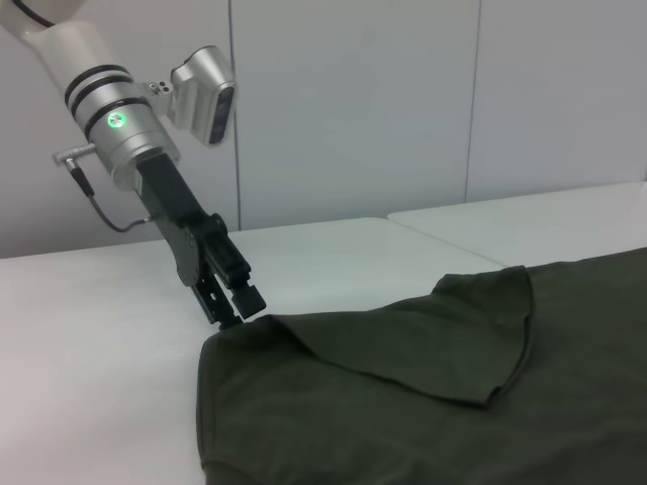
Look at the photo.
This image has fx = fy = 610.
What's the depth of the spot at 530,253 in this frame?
0.752 m, roughly.

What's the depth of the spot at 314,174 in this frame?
0.928 m, roughly.

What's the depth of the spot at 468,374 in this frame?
0.438 m, roughly.

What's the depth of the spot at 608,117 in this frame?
1.124 m, roughly.

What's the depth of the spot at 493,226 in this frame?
0.879 m, roughly.

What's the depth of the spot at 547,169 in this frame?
1.109 m, roughly.

